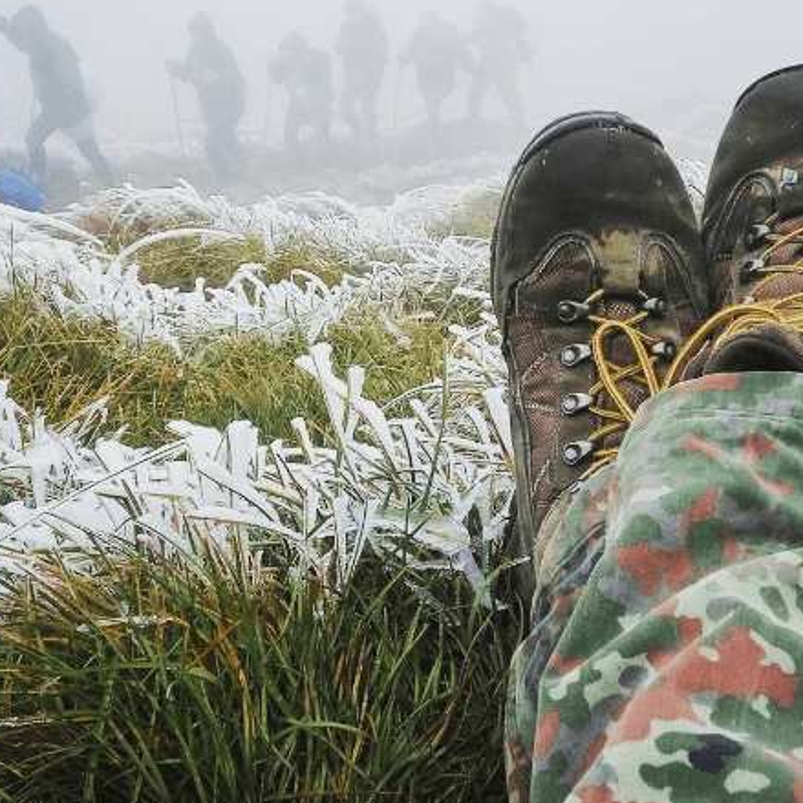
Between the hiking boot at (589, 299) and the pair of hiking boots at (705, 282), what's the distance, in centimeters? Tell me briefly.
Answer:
Approximately 8.1 cm.
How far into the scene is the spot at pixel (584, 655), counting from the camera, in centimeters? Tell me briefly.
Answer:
Approximately 32.9 cm.
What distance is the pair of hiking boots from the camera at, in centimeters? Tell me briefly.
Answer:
Roughly 58.8 cm from the viewpoint.
